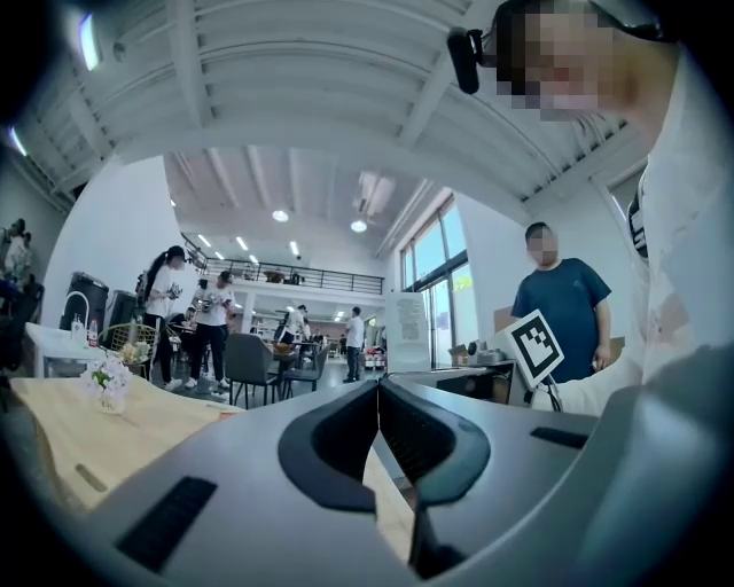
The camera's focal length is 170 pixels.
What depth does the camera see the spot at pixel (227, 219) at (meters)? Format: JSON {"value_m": 5.674}
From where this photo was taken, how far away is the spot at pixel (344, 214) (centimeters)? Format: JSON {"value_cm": 630.7}
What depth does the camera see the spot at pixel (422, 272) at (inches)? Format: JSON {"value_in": 213.3}
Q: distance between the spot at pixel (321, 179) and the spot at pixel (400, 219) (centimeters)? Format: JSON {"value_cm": 296.5}
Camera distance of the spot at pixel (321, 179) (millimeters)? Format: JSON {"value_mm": 4964}
